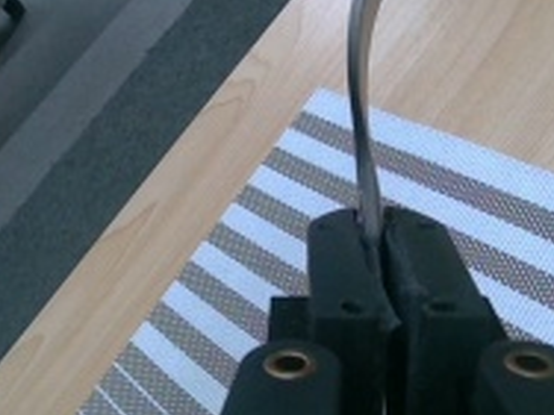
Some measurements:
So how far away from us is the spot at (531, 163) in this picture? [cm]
Somewhere near 24.6 centimetres.

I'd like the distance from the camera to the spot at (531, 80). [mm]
265 millimetres from the camera.

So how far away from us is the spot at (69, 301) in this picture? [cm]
The camera is 31.9 centimetres from the spot at (69, 301).

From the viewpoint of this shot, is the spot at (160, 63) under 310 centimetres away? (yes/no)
yes

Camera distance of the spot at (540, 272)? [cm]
Approximately 22.3 centimetres.

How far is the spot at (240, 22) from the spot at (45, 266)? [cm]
The distance is about 63.0 centimetres.

